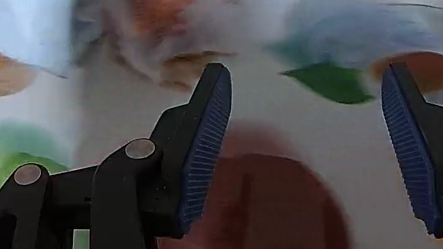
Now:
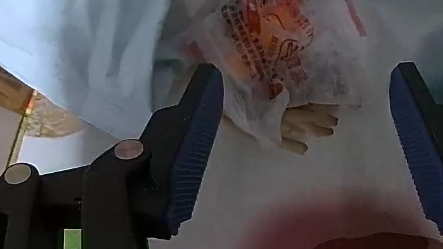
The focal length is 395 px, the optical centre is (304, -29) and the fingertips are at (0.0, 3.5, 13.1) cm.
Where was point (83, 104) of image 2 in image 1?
[29, 55]
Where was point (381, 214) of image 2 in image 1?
[249, 139]
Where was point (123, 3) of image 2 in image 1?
out of view
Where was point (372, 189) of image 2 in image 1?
[243, 120]
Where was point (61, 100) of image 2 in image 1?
[13, 53]
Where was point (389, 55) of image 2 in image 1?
[259, 18]
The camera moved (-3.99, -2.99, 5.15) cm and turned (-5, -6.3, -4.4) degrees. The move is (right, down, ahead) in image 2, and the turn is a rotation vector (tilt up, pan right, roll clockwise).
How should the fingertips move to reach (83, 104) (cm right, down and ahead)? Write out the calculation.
In image 1: (29, 55)
Lens distortion: large, but it mostly cancels out here
Without the rotation = (29, 55) rotated by (5, 6.3, 4.4) degrees = (88, -3)
Disparity in y = -3 - 104 = -107 px
Pixels from centre = -3 - (-29) = 26 px
Depth = (focal length * move down - pixels from centre * move ahead) / disparity = (395 * (-2.99) - 26 * 5.15) / (-107) = (-1181.05 - 133.9) / (-107) = -1314.95 / (-107) = 12.3 cm
Right of the camera ≈ -8.1 cm
Down from the camera ≈ 4.9 cm
From the fingertips = (right, down, depth) - fingertips = (-8.1, 4.9, 12.3) - (0.0, 3.5, 13.1) = (-8.1, 1.4, -0.8) cm
Would the fingertips close on that exact spot? no
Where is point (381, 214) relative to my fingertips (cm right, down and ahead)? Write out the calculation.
In image 1: (249, 139)
Lens distortion: too large to triangulate
Estimated depth ≈ 12.5 cm
Right of the camera ≈ 2.9 cm
Down from the camera ≈ 9.1 cm
From the fingertips = (right, down, depth) - fingertips = (2.9, 9.1, 12.5) - (0.0, 3.5, 13.1) = (2.9, 5.6, -0.6) cm
Would the fingertips close on that exact spot? no
